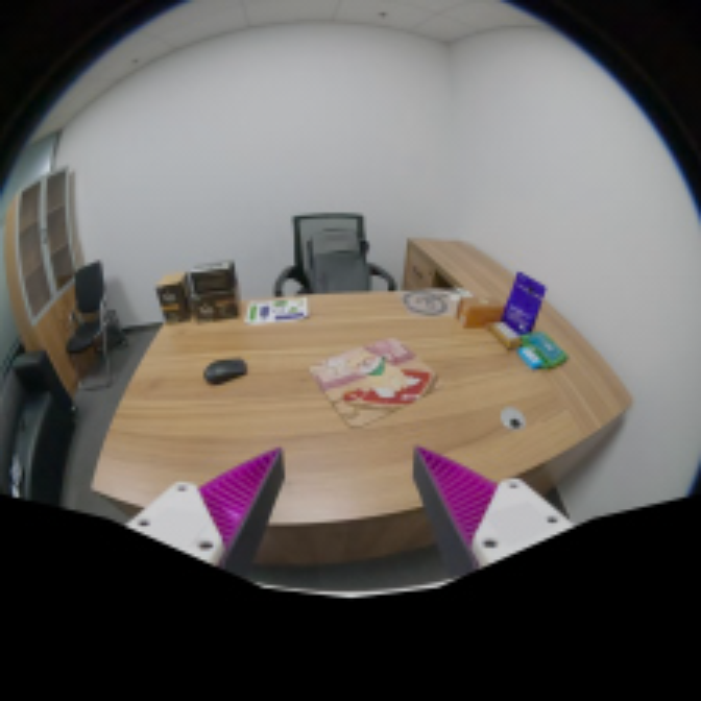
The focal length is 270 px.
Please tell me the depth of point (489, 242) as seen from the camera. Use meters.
Approximately 1.453 meters.
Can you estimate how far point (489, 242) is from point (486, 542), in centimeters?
Approximately 176.9 centimeters.
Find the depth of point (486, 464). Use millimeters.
Approximately 449 millimeters.
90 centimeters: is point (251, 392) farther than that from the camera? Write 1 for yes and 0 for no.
0
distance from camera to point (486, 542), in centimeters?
Approximately 6.3 centimeters.
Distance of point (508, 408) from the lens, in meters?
Approximately 0.561 meters.
